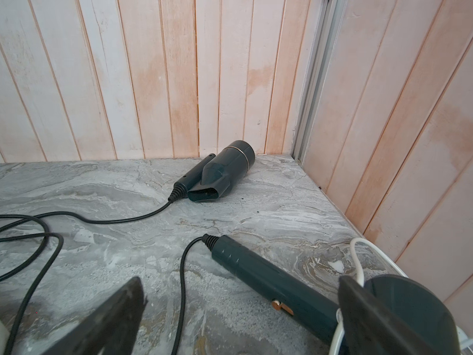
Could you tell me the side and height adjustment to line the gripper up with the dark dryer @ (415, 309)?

Right 15.4cm, then down 9.1cm

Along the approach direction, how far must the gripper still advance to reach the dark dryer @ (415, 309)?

Roughly 4.7cm

